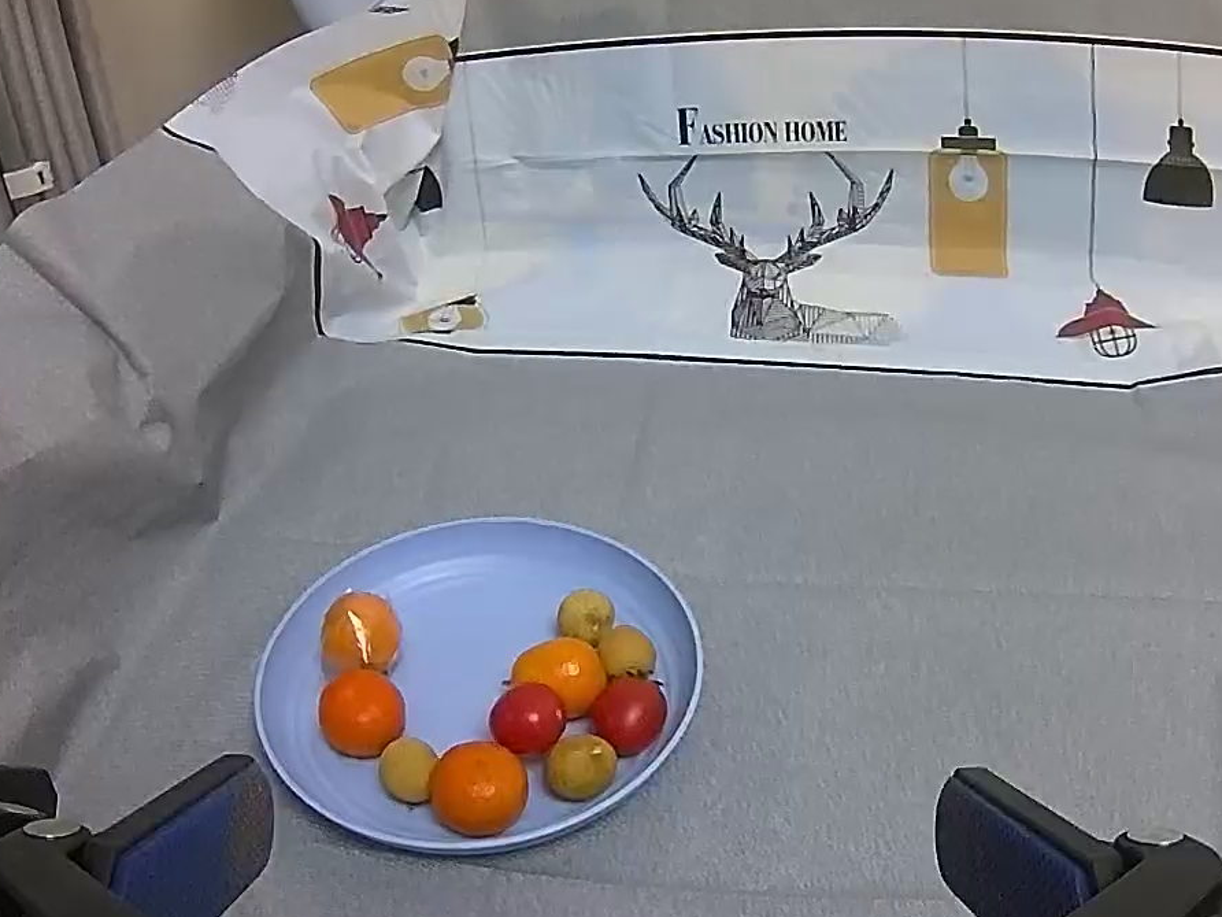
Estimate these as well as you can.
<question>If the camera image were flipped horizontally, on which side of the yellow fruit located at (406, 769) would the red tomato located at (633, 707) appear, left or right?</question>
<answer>left</answer>
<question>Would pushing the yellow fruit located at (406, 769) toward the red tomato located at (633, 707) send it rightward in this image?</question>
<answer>yes</answer>
